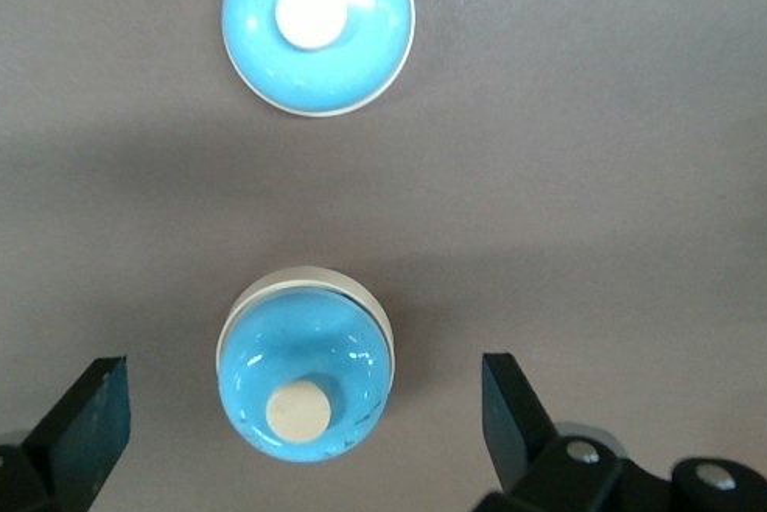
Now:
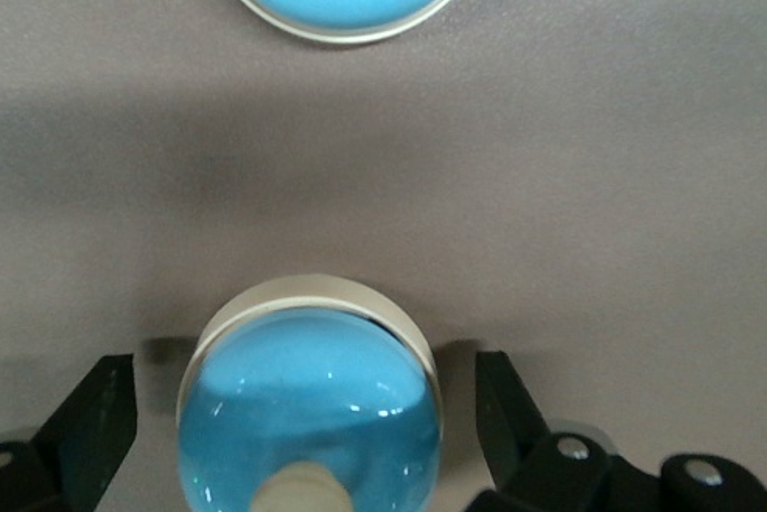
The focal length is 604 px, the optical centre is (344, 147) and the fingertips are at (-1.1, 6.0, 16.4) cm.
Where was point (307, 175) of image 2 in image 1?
[300, 200]
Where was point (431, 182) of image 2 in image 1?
[383, 203]
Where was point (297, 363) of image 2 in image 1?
[295, 322]
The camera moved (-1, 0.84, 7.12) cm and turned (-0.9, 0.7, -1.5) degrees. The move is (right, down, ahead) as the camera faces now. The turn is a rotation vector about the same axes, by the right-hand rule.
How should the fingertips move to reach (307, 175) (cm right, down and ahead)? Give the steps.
Same point in image 1: (300, 200)
Lens distortion: small
Corrected for the turn = (300, 200) rotated by (0.9, -0.7, 1.5) degrees = (291, 189)
Shift in x = 291 - 307 = -16 px
Pixels from centre = 291 - 344 = -53 px
Depth = (focal length * move right - pixels from centre * move ahead) / shift = (604 * (-1) - (-53) * 7.12) / (-16) = (-604 - (-377.36)) / (-16) = -226.64 / (-16) = 14.2 cm
Right of the camera = (x - centre x) * depth / focal length = (307 - 344) * 14.2 / 604 = -0.9 cm
Down from the camera = (y - centre y) * depth / focal length = (175 - 147) * 14.2 / 604 = 0.7 cm
From the fingertips = (right, down, depth) - fingertips = (-0.9, 0.7, 14.2) - (-1.1, 6.0, 16.4) = (0.2, -5.3, -2.2) cm
Would the fingertips close on that exact spot? no
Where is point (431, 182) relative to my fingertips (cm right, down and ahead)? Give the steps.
Same point in image 1: (383, 203)
Lens distortion: small
Corrected for the turn = (383, 203) rotated by (0.9, -0.7, 1.5) degrees = (374, 194)
Shift in x = 374 - 431 = -57 px
Pixels from centre = 374 - 344 = 30 px
Depth = (focal length * move right - pixels from centre * move ahead) / shift = (604 * (-1) - 30 * 7.12) / (-57) = (-604 - 213.6) / (-57) = -817.6 / (-57) = 14.3 cm
Right of the camera = (x - centre x) * depth / focal length = (431 - 344) * 14.3 / 604 = 2.1 cm
Down from the camera = (y - centre y) * depth / focal length = (182 - 147) * 14.3 / 604 = 0.8 cm
From the fingertips = (right, down, depth) - fingertips = (2.1, 0.8, 14.3) - (-1.1, 6.0, 16.4) = (3.2, -5.2, -2.1) cm
Would the fingertips close on that exact spot? no
